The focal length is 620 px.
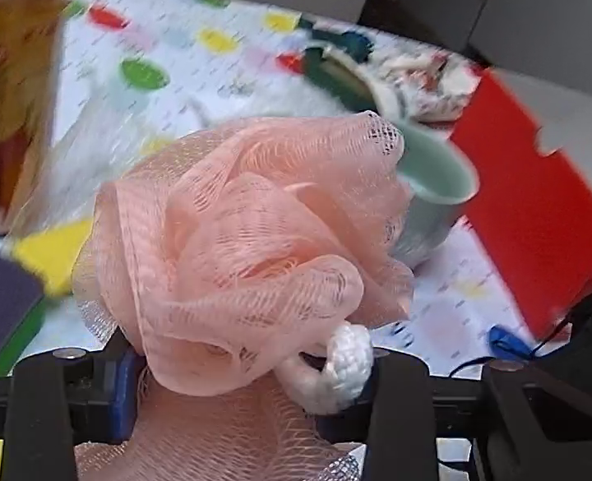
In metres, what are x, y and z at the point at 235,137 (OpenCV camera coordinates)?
(-0.011, -0.019, 0.115)

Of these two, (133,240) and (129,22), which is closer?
(133,240)

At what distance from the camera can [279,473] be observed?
0.115 meters

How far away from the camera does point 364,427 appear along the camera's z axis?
0.097 metres

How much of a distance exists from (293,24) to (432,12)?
97.83 inches

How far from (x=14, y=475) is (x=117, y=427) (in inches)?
1.22

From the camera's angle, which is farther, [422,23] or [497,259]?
[422,23]

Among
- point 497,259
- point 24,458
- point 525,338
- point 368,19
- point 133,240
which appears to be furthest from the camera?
point 368,19

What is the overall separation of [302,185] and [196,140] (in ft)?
0.079

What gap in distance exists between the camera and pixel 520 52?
238.8 centimetres

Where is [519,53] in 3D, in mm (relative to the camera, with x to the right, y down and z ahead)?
(960, -762, 2398)

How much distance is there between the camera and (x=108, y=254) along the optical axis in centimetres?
10.9

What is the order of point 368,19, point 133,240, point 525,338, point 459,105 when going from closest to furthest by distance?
point 133,240 → point 525,338 → point 459,105 → point 368,19

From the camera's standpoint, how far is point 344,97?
1.791ft

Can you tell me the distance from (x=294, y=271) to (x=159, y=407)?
40 mm

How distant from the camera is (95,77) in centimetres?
45.6

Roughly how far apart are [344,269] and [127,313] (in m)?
0.038

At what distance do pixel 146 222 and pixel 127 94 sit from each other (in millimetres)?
375

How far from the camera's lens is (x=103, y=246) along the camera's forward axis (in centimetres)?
11.1

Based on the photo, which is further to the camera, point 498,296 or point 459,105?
point 459,105

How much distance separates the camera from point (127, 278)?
10.5 cm

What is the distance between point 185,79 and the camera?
499 millimetres

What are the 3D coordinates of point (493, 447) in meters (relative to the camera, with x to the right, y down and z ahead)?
(0.029, 0.030, 0.083)
